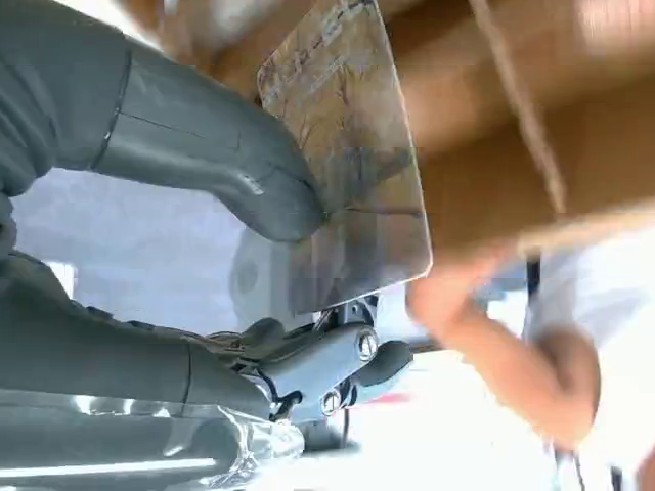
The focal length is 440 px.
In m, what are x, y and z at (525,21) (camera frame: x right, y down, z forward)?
(0.062, -0.071, 0.140)

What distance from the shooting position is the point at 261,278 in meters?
1.325

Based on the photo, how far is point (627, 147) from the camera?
18.5 cm

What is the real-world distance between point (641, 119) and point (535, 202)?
52 mm

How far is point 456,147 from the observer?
23.3 cm

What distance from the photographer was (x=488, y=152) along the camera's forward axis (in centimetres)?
22.1

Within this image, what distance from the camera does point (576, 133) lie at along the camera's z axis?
0.199m

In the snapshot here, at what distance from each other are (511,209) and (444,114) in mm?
55

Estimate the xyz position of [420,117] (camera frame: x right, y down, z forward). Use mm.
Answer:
(45, -62, 216)

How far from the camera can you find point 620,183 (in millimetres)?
181

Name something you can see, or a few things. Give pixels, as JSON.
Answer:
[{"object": "card", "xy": [351, 164]}]

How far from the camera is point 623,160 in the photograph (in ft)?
0.602

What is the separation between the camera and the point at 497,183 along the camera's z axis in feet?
0.695

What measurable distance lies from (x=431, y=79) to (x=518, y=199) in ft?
0.261

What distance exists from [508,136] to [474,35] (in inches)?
3.26
